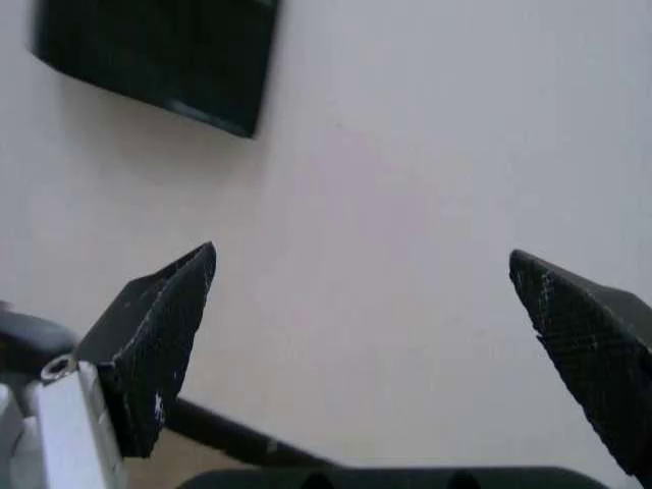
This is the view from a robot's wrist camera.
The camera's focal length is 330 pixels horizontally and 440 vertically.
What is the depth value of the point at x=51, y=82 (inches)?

16.4 inches or so.

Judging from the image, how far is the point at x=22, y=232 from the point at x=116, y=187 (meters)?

I'd say 0.165 meters.

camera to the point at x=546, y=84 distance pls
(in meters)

I'd estimate 0.296 meters.

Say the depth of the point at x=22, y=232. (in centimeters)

About 47.6 centimeters.

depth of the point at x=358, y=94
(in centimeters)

Depth: 32.0 centimeters.

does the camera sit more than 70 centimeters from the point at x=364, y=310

Nope.

